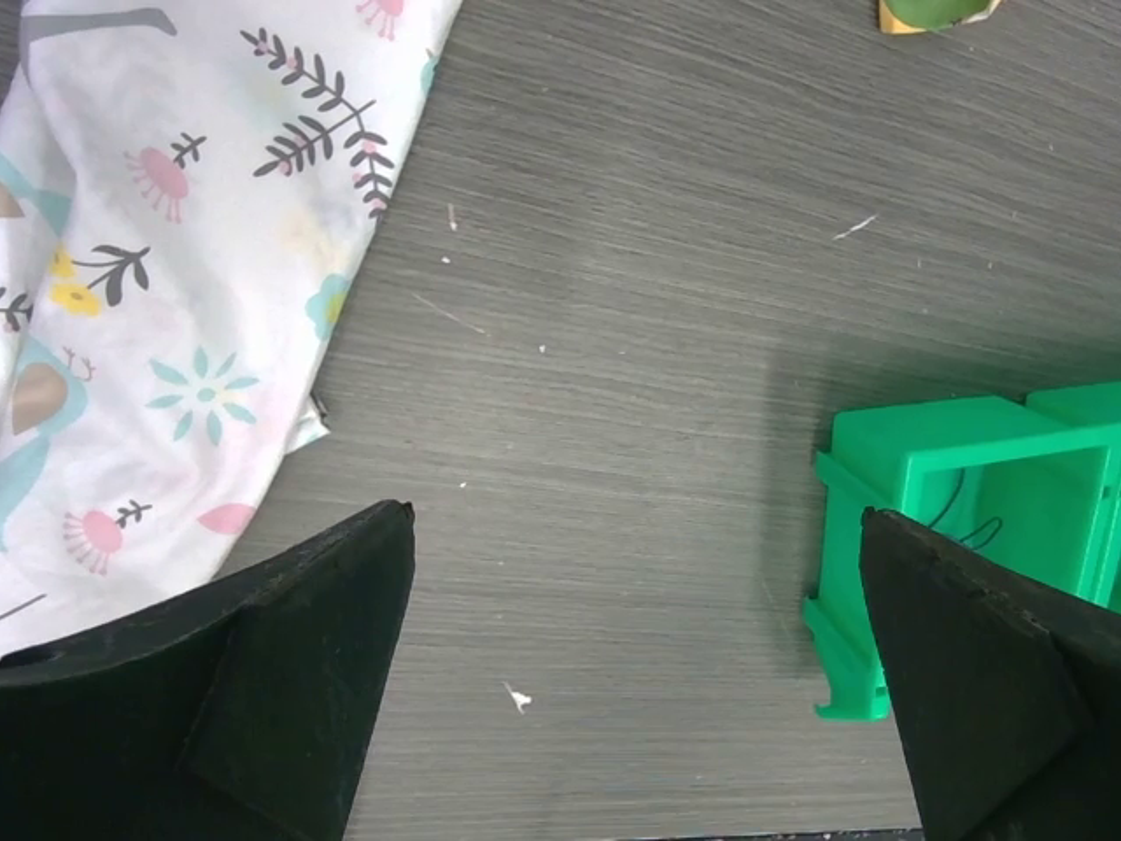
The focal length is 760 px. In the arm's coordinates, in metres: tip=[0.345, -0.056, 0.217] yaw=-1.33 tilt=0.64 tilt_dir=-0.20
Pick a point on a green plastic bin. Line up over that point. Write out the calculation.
Green plastic bin: pixel (1032, 498)
Spot straight below the gripper: (503, 336)
Gap right in the image: about 0.268 m
Gap up in the image: about -0.094 m
Image right, in the arm's axes = (cos(yaw), sin(yaw)) = (cos(-1.33), sin(-1.33)) = (0.238, -0.971)
Image up, in the arm's axes = (-sin(yaw), cos(yaw)) = (0.971, 0.238)
Move = gap right * image right + gap up * image up = 0.268 * (0.238, -0.971) + (-0.094) * (0.971, 0.238) = (-0.027, -0.283) m
Target = tip + move = (0.345, -0.056) + (-0.027, -0.283) = (0.318, -0.339) m
Distance to move = sqrt((-0.027)^2 + (-0.283)^2) = 0.284 m
Lined up to begin with (within 0.02 m)? 0.284 >= 0.02, so no
